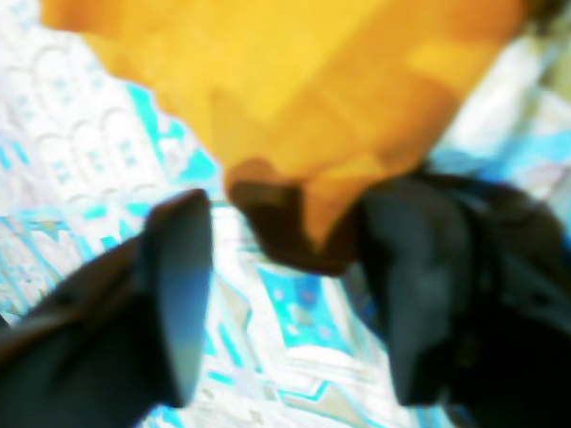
farther from camera: the spot at pixel (514, 8) or the spot at pixel (304, 153)?
=> spot at pixel (304, 153)
Distance of the spot at pixel (304, 153) relative to the spot at pixel (301, 277) (cm)? Leave out the unit.
=> 5.1
how much further is the spot at pixel (42, 51) than the spot at pixel (301, 277) from the cam
I need it in cm. Leave out the unit.
=> 5.5
Tell me which of the spot at pixel (186, 27) and the spot at pixel (58, 45) sits nearer to the lens.
=> spot at pixel (186, 27)
Any idea how far the spot at pixel (42, 51) is from the spot at pixel (58, 45) (cm)? Leave out the unit.
=> 1.5
Find the distance between the spot at pixel (435, 145) and the camera. I need it in cm. Leave out the unit.
=> 10.5
need distance the spot at pixel (514, 8) to the spot at pixel (186, 27)
I need it in cm. Leave out the unit.
=> 7.7
